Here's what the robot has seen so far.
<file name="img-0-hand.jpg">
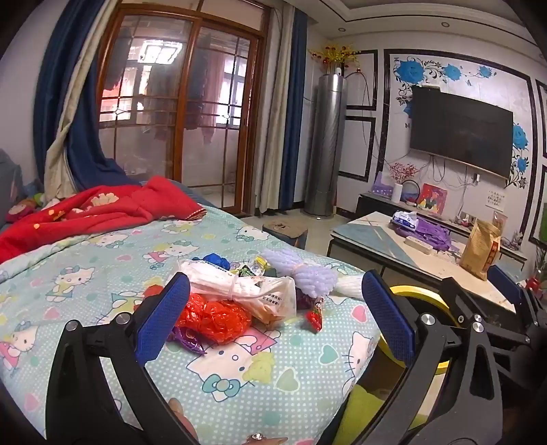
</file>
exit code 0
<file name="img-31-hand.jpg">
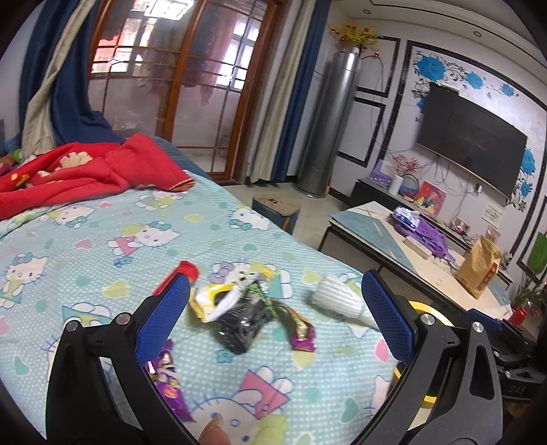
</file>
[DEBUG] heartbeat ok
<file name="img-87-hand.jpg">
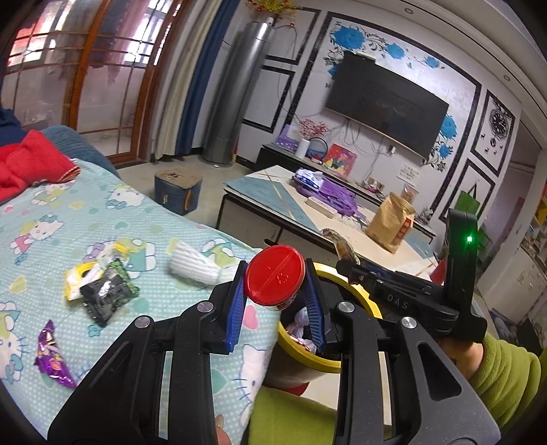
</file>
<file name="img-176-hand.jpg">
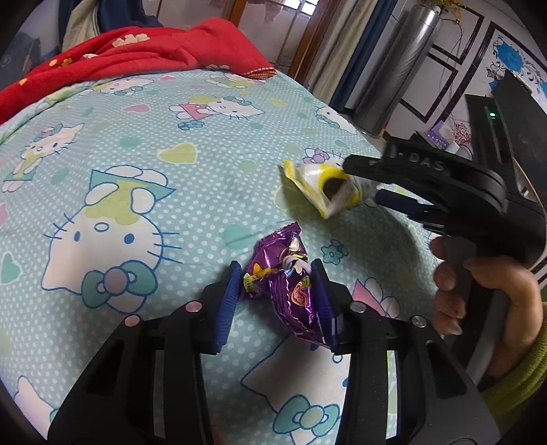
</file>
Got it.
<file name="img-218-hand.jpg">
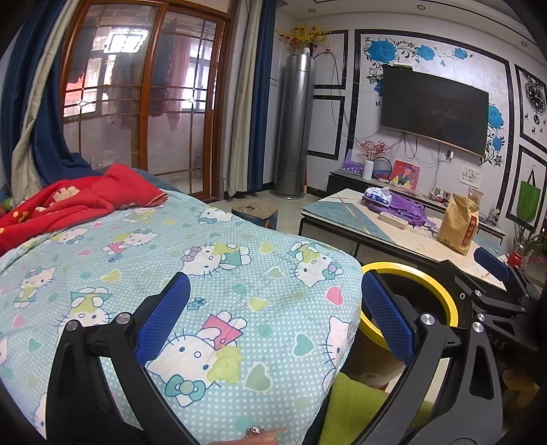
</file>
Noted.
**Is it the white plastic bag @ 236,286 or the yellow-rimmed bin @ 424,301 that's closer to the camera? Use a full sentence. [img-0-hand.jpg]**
Between the white plastic bag @ 236,286 and the yellow-rimmed bin @ 424,301, the one more in the foreground is the white plastic bag.

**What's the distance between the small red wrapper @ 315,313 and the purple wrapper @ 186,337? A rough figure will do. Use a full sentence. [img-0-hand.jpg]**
A straight line from the small red wrapper @ 315,313 to the purple wrapper @ 186,337 would be 165 millimetres long.

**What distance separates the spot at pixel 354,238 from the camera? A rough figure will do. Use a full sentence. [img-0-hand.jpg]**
By my estimate, the spot at pixel 354,238 is 957 millimetres from the camera.

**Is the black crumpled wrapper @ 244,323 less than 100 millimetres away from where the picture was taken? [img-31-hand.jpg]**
Nope.

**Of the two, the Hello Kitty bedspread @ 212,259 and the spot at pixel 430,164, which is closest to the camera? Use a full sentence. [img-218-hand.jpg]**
Of the two, the Hello Kitty bedspread @ 212,259 and the spot at pixel 430,164, the one nearest the camera is the Hello Kitty bedspread @ 212,259.

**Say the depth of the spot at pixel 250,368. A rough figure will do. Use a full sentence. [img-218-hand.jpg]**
By my estimate, the spot at pixel 250,368 is 166 millimetres from the camera.

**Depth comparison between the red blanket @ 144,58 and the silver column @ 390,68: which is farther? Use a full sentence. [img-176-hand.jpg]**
Seen from the camera, of the red blanket @ 144,58 and the silver column @ 390,68 the further one is the silver column.

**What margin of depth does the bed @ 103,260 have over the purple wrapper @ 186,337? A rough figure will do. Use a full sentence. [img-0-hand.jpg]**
With the purple wrapper @ 186,337 set to zero depth, the bed @ 103,260 sits at 125 millimetres.

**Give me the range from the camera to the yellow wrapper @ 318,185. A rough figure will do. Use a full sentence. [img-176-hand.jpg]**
Relative to the camera, the yellow wrapper @ 318,185 sits at a depth of 166 millimetres.

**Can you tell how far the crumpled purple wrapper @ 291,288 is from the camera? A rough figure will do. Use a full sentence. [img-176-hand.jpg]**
Along the camera's viewing axis, the crumpled purple wrapper @ 291,288 is 99 millimetres out.

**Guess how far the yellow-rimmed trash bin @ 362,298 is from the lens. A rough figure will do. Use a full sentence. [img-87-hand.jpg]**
The camera is separated from the yellow-rimmed trash bin @ 362,298 by 445 millimetres.

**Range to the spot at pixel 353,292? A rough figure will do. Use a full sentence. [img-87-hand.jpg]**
The estimated depth of the spot at pixel 353,292 from the camera is 465 millimetres.

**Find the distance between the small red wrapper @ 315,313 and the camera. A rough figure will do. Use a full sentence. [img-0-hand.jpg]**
Measured from the camera, the small red wrapper @ 315,313 is 255 millimetres away.

